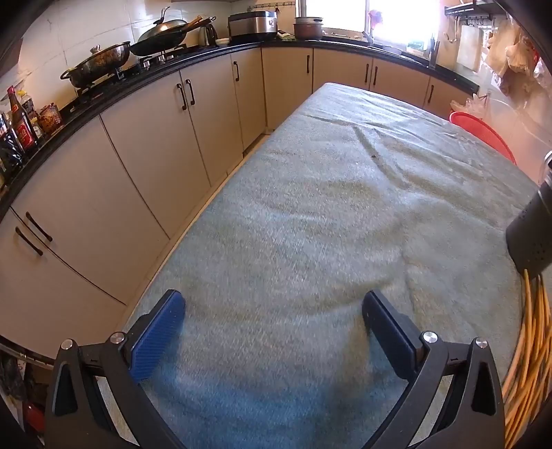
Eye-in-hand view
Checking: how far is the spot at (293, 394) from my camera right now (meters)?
0.082 m
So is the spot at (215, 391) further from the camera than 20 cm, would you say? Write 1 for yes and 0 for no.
0
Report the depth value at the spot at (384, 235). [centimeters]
13.8 cm
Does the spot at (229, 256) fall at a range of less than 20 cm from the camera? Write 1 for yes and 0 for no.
1
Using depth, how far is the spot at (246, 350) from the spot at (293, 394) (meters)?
0.034 m
